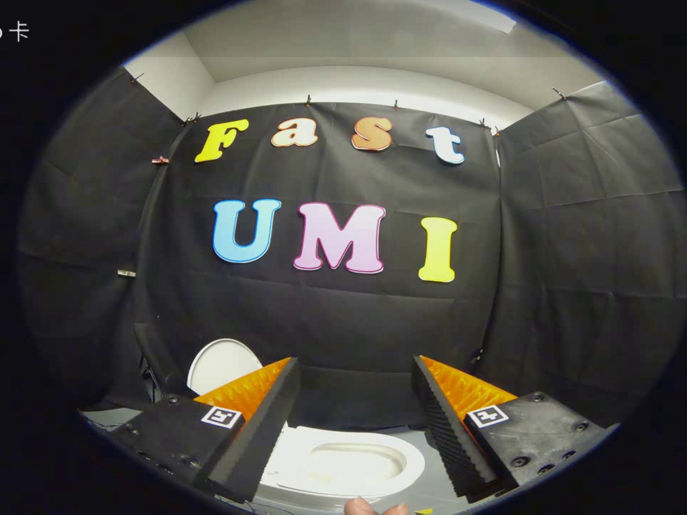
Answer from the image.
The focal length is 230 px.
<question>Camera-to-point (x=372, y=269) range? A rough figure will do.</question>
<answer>945 mm</answer>
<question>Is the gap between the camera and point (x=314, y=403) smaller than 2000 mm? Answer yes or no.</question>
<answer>yes</answer>
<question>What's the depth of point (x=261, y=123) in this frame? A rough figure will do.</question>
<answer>1030 mm</answer>
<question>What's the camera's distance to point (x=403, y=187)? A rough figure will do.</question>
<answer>985 mm</answer>
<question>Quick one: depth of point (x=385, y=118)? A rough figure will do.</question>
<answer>1032 mm</answer>
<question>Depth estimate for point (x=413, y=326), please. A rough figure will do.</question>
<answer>917 mm</answer>
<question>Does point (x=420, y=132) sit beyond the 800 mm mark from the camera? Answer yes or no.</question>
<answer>yes</answer>
